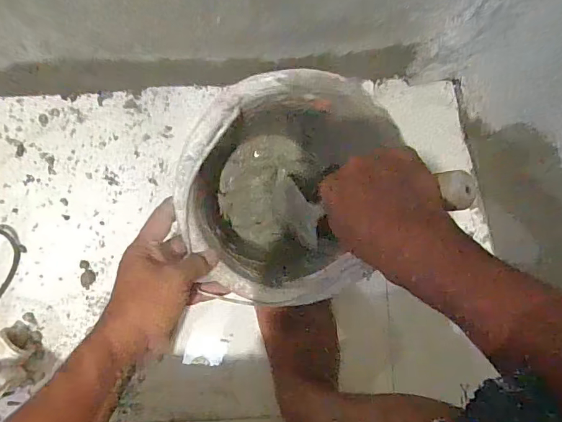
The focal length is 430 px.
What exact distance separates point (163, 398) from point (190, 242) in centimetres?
26.5

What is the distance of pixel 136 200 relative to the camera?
24.34 inches

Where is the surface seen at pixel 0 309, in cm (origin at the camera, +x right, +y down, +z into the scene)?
(-37.8, 13.2, 57.6)

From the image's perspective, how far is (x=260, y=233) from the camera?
589 mm

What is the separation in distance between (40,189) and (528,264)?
0.67 m

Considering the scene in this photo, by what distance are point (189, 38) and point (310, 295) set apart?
1.111ft

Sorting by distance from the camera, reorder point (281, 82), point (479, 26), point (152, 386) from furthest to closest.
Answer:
1. point (152, 386)
2. point (479, 26)
3. point (281, 82)

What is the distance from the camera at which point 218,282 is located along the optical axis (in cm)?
45.7

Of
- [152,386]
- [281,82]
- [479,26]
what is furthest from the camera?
[152,386]

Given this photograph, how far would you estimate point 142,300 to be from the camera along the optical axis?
364mm

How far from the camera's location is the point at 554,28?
469 mm

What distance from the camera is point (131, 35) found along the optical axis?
1.688 feet

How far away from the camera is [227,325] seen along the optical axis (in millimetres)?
603

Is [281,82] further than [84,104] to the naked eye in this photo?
No

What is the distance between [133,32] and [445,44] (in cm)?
38.2

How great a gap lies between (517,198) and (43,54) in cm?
63.1

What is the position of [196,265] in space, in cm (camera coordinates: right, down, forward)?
(-8.0, 5.2, 40.6)

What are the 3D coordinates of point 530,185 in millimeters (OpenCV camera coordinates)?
(312, -31, 548)

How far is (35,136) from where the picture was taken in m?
0.61

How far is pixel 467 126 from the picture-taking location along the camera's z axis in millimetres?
647

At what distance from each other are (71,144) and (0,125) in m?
0.10

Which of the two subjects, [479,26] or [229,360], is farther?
[229,360]
